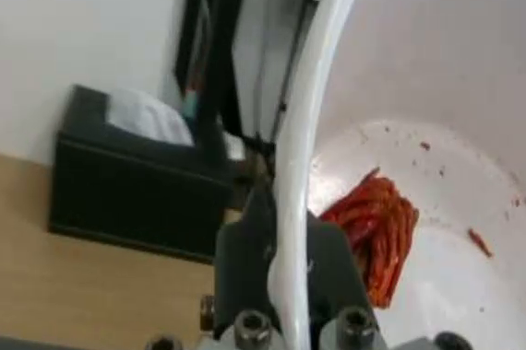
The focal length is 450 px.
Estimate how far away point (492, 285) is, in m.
0.223
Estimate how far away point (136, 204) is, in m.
0.520
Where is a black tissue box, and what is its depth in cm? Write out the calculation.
Location: (127, 190)
Edge pixels: (55, 156), (230, 191)
Span in the image = √((230 - 55)² + (191 - 156)²) = 178 px
Actual span ≈ 19.7 cm
Depth = focal length · actual span / span in the image = 450 · 19.7 / 178 = 49.8 cm
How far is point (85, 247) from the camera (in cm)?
52.6
